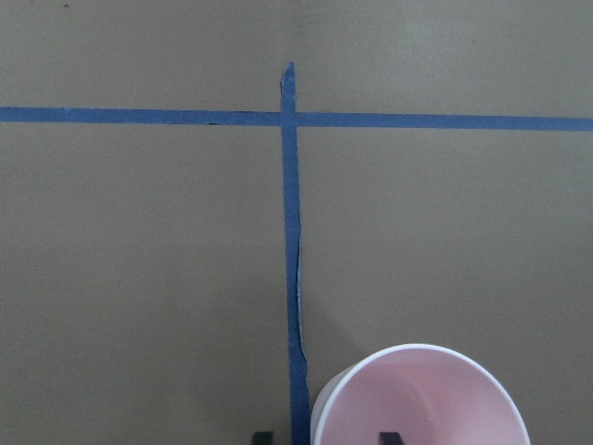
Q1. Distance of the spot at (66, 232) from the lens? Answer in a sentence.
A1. The depth of the spot at (66, 232) is 23.8 cm.

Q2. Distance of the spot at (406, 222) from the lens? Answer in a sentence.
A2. The depth of the spot at (406, 222) is 26.2 cm.

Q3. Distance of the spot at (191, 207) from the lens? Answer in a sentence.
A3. The depth of the spot at (191, 207) is 25.0 cm.

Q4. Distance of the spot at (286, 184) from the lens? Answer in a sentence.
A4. The depth of the spot at (286, 184) is 26.0 cm.

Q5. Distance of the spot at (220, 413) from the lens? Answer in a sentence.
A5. The depth of the spot at (220, 413) is 22.1 cm.

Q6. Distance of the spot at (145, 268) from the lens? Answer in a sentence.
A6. The depth of the spot at (145, 268) is 23.8 cm.

